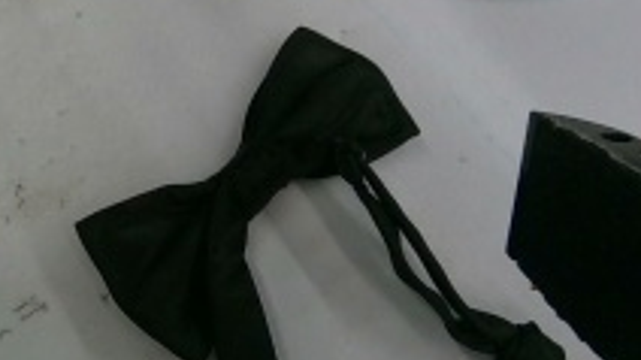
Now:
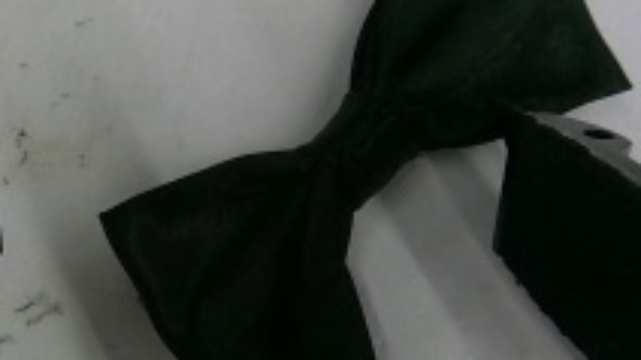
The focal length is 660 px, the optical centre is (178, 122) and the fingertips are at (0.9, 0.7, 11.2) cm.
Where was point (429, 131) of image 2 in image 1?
[292, 166]
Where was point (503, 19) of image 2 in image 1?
[338, 93]
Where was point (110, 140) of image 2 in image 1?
[82, 188]
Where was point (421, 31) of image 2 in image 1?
[286, 103]
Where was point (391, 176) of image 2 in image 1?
[271, 197]
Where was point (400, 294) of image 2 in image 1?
[285, 281]
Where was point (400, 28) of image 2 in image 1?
[273, 102]
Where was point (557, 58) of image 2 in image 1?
[373, 116]
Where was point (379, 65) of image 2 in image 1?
[259, 125]
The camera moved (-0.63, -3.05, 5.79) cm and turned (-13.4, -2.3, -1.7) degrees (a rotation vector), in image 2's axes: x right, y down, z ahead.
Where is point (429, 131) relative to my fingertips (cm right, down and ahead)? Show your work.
Same point in image 1: (292, 166)
Lens distortion: small
Corrected for the turn = (292, 166) rotated by (13.4, 2.3, 1.7) degrees = (322, 14)
Parallax in y = 14 - 131 = -117 px
Pixels from centre = 14 - 122 = -108 px
Depth = (focal length * move down - pixels from centre * move ahead) / parallax = (660 * (-3.05) - (-108) * 5.79) / (-117) = (-2013 - (-625.32)) / (-117) = -1387.68 / (-117) = 11.9 cm
Right of the camera = (x - centre x) * depth / focal length = (429 - 178) * 11.9 / 660 = 4.5 cm
Down from the camera = (y - centre y) * depth / focal length = (131 - 122) * 11.9 / 660 = 0.2 cm
Offset = (right, down, depth) - fingertips = (4.5, 0.2, 11.9) - (0.9, 0.7, 11.2) = (3.6, -0.5, 0.7) cm
Between the fingers? maybe
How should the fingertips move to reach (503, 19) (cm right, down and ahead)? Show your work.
Same point in image 1: (338, 93)
Lens distortion: small
Corrected for the turn = (338, 93) rotated by (13.4, 2.3, 1.7) degrees = (376, -62)
Parallax in x = 376 - 503 = -127 px
Pixels from centre = 376 - 178 = 198 px
Depth = (focal length * move right - pixels from centre * move ahead) / parallax = (660 * (-0.63) - 198 * 5.79) / (-127) = (-415.8 - 1146.42) / (-127) = -1562.22 / (-127) = 12.3 cm
Right of the camera = (x - centre x) * depth / focal length = (503 - 178) * 12.3 / 660 = 6.1 cm
Down from the camera = (y - centre y) * depth / focal length = (19 - 122) * 12.3 / 660 = -1.9 cm
Offset = (right, down, depth) - fingertips = (6.1, -1.9, 12.3) - (0.9, 0.7, 11.2) = (5.2, -2.6, 1.1) cm
Between the fingers? no
